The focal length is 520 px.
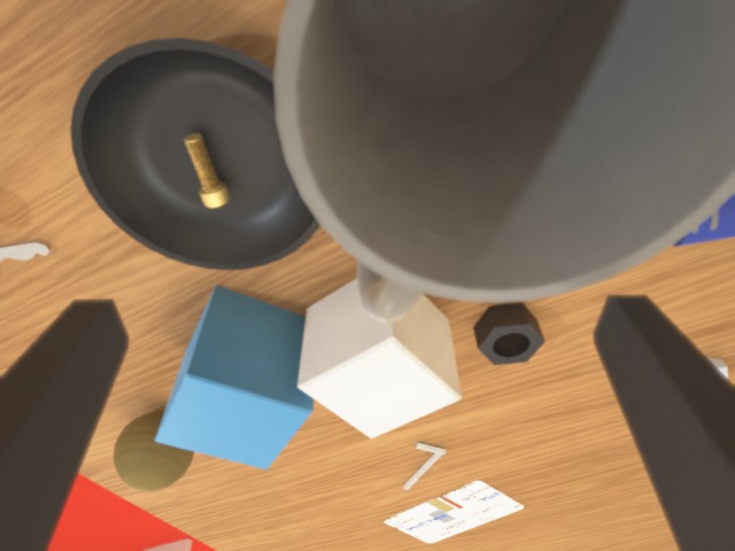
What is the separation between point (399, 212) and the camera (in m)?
0.11

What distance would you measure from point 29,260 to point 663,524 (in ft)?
1.43

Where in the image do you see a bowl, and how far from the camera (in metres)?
(157,164), 0.181 metres

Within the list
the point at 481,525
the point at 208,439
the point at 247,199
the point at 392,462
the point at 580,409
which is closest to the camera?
the point at 247,199

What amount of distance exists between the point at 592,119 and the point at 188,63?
0.374ft

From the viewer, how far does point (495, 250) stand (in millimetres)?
104

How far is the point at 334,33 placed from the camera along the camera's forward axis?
0.448 ft

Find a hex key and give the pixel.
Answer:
(427,463)

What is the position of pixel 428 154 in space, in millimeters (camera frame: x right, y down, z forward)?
(16, -31, 134)

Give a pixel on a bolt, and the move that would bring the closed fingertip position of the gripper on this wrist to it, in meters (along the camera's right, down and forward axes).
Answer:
[207, 173], offset (-0.054, -0.042, 0.083)

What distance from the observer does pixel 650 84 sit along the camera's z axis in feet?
0.34

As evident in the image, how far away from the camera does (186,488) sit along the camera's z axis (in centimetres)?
34.1

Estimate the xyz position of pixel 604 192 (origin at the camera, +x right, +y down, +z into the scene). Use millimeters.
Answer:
(47, -17, 103)

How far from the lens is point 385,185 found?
0.11 m

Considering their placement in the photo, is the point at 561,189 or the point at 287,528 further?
the point at 287,528

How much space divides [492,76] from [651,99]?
6.8cm

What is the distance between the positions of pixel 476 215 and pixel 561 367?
17.5 centimetres

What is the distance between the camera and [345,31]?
15.3cm

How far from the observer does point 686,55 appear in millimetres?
93

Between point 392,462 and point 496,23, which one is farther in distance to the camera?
point 392,462

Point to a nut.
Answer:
(510,343)

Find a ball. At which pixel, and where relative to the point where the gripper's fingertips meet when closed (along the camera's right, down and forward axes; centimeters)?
(148, 456), offset (-10.7, 8.2, 16.1)

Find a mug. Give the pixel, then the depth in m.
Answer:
(505,138), 0.137 m
